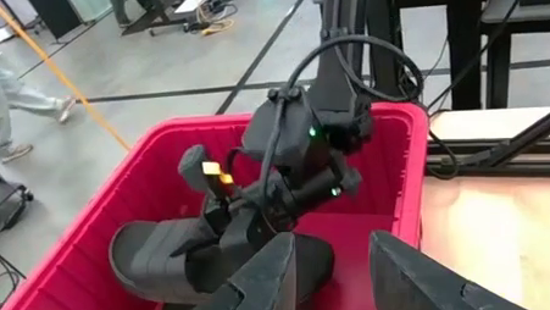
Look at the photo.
<question>What is the distance between the camera and the point at <95, 62>?</question>
<answer>442.7 cm</answer>
<question>What distance is the point at <107, 76> from the camera at?</question>
<answer>399.2 cm</answer>
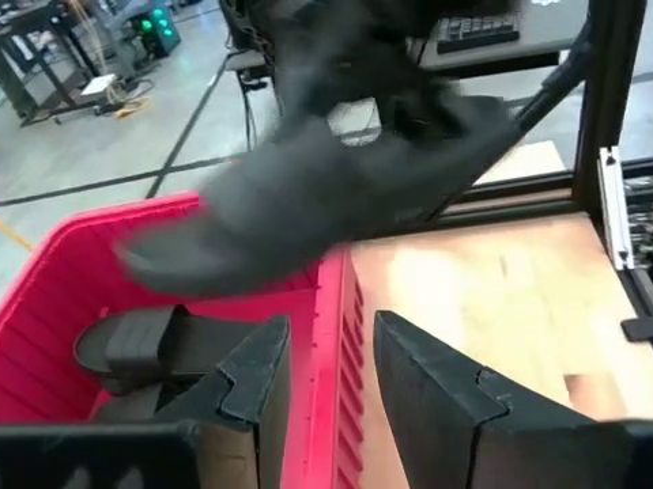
<question>What is the distance between the camera and the point at <299, 118>?</question>
<answer>23.9 cm</answer>
<question>What distance is the point at <61, 103> from the camera at?</question>
<answer>430.7 cm</answer>
